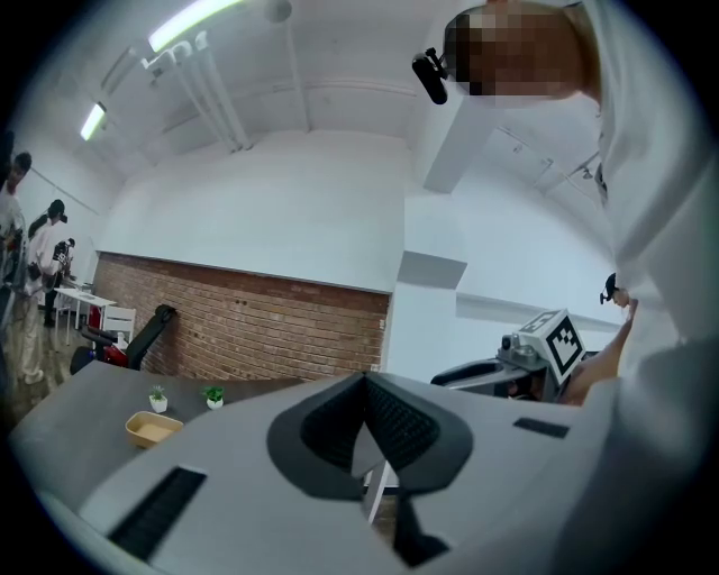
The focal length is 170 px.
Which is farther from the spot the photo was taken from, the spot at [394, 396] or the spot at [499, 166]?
The spot at [499, 166]
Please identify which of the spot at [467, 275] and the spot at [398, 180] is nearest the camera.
The spot at [467, 275]
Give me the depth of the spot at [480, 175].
130.0 centimetres
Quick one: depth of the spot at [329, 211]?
117.7 centimetres
